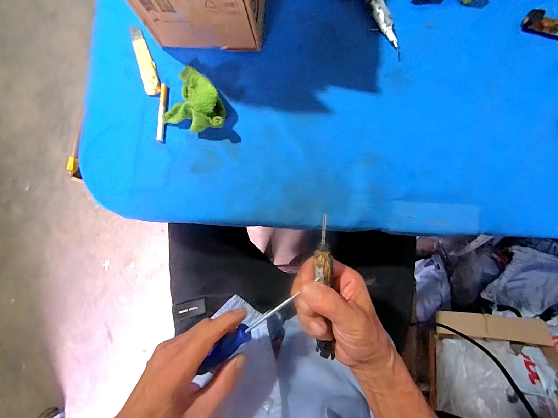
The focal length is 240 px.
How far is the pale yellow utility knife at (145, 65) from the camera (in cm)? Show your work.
Edges: (136, 27), (154, 95)
True size across the view ≈ 10.5 cm
Size in the image = √((154 − 136)² + (95 − 27)²) = 70 px
Distance = focal length × true size ÷ size in the image = 240 × 10.5 ÷ 70 = 36.0 cm
